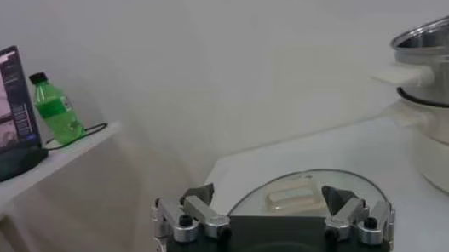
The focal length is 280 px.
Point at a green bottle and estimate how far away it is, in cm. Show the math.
Pixel: (54, 108)
Endpoints: (34, 74), (74, 140)
Apparent span = sqrt((74 - 34)^2 + (140 - 74)^2) = 77 px
Actual span: about 16.7 cm
Depth = focal length * actual span / apparent span = 280 * 16.7 / 77 = 60.7 cm
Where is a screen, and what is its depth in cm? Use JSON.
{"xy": [2, 100], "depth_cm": 69.9}
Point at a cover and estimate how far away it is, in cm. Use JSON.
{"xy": [308, 191], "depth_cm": 43.6}
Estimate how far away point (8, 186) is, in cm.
47.3
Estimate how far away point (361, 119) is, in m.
0.731
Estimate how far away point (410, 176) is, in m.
0.473
